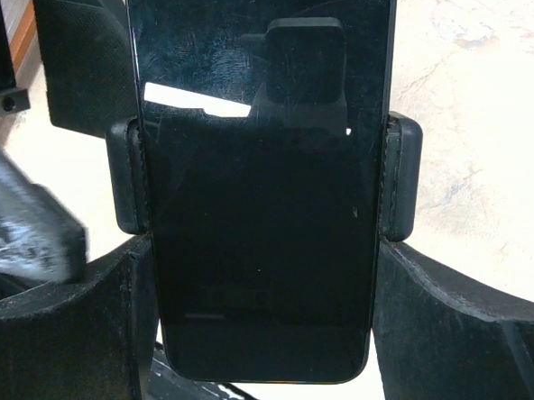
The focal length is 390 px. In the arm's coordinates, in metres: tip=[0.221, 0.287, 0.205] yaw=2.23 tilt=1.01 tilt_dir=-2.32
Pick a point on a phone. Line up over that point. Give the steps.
Phone: pixel (263, 41)
Where the gripper would land: (265, 230)
Gap right in the image ≈ 0.013 m
Gap up in the image ≈ 0.051 m
Image right, in the arm's axes = (cos(yaw), sin(yaw)) = (cos(2.23), sin(2.23)) = (-0.612, 0.790)
Image up, in the arm's axes = (-sin(yaw), cos(yaw)) = (-0.790, -0.612)
Move = gap right × image right + gap up × image up = 0.013 × (-0.612, 0.790) + 0.051 × (-0.790, -0.612) = (-0.048, -0.021) m
Goal = tip + move = (0.221, 0.287) + (-0.048, -0.021) = (0.173, 0.266) m
Length of the move = √((-0.048)² + (-0.021)²) = 0.052 m
Already lined up (within 0.02 m)? 0.052 ≥ 0.02, so no
